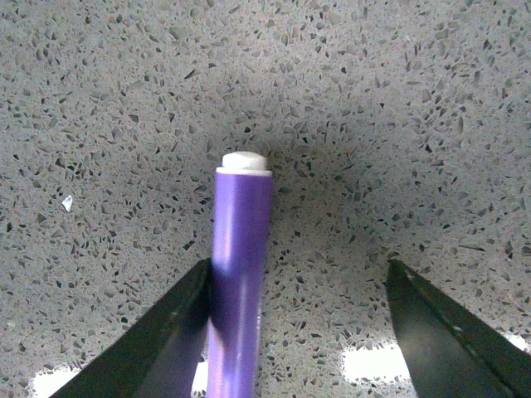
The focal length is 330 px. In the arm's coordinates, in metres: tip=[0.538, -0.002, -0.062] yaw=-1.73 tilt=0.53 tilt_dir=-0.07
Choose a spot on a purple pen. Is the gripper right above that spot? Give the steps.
Purple pen: at (244, 180)
Spot straight below the gripper: (294, 271)
Offset right in the image: about -0.014 m
Offset up in the image: about 0.027 m
Image right, in the arm's axes = (cos(yaw), sin(yaw)) = (cos(-1.73), sin(-1.73)) = (-0.159, -0.987)
Image up, in the arm's axes = (-sin(yaw), cos(yaw)) = (0.987, -0.159)
Move = offset right * image right + offset up * image up = -0.014 * (-0.159, -0.987) + 0.027 * (0.987, -0.159) = (0.029, 0.010) m
Target = tip + move = (0.538, -0.002) + (0.029, 0.010) = (0.567, 0.008) m
Distance to move = sqrt(0.029^2 + 0.010^2) = 0.031 m
Lined up (within 0.02 m)? 0.031 >= 0.02, so no
